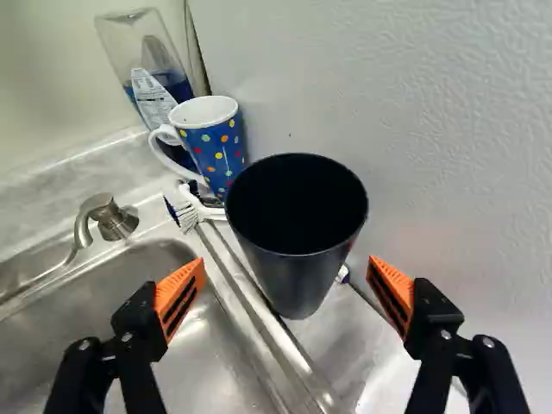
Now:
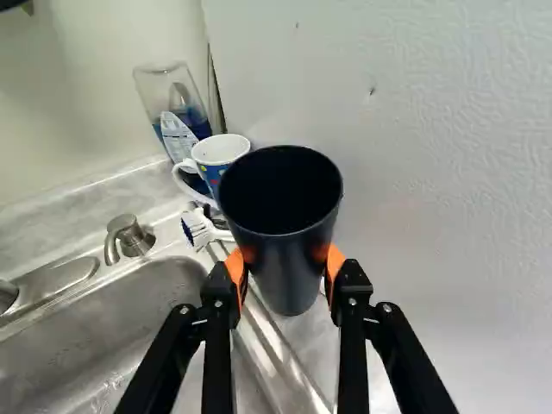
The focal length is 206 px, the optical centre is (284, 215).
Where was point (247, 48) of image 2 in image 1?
out of view
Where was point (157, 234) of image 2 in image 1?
[141, 215]
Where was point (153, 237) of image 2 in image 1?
[136, 218]
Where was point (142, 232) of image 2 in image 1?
[122, 213]
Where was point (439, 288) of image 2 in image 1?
[474, 258]
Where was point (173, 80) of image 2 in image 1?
[145, 32]
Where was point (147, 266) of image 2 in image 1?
[132, 250]
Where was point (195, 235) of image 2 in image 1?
[180, 214]
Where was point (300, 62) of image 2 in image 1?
out of view
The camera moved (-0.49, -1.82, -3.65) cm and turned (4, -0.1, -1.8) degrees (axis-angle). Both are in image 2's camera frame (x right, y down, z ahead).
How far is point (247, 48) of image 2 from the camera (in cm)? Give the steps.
In image 1: out of view, so can't triangulate
Depth by eye: about 22.9 cm
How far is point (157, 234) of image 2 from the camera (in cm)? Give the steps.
In image 1: (141, 215)
Lens distortion: small
With the camera's turn undone = (141, 215) rotated by (-4, 0.1, 1.8) degrees = (141, 225)
Parallax in x = 141 - 157 = -16 px
Pixels from centre = 141 - 284 = -143 px
Depth = (focal length * move right - pixels from centre * move ahead) / parallax = (206 * (-0.49) - (-143) * (-3.65)) / (-16) = (-100.94 - 521.95) / (-16) = -622.89 / (-16) = 38.9 cm
